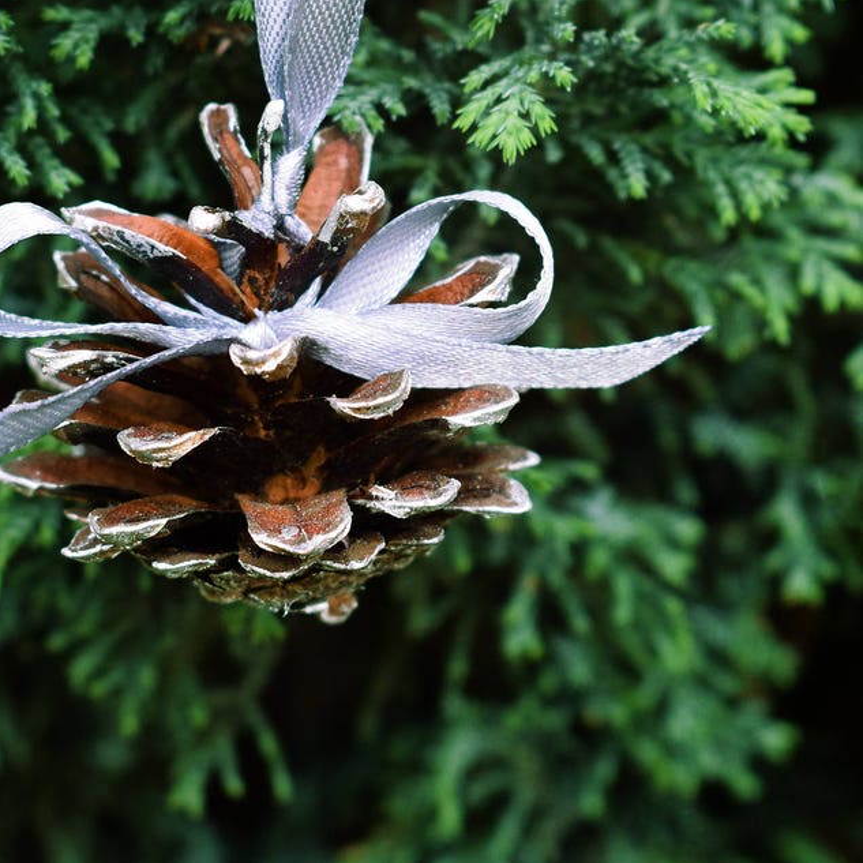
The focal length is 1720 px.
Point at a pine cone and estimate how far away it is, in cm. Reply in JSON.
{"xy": [265, 417], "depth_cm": 21.4}
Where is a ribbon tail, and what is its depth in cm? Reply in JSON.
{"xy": [21, 424], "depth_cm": 20.6}
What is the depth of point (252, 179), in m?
0.223
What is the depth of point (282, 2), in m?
0.222
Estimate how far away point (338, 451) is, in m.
0.217
